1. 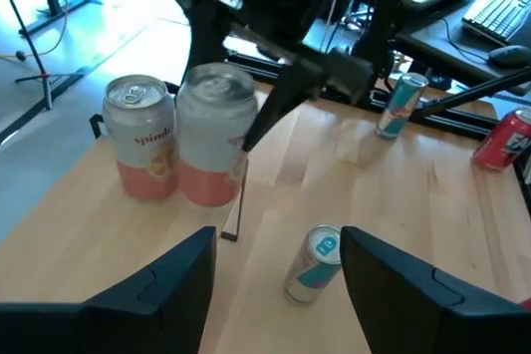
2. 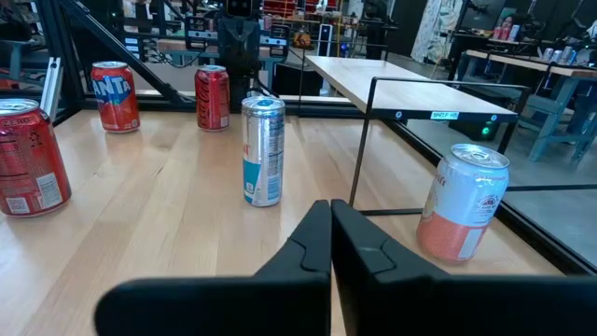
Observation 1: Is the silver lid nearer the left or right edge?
left
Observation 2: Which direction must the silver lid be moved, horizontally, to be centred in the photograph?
left
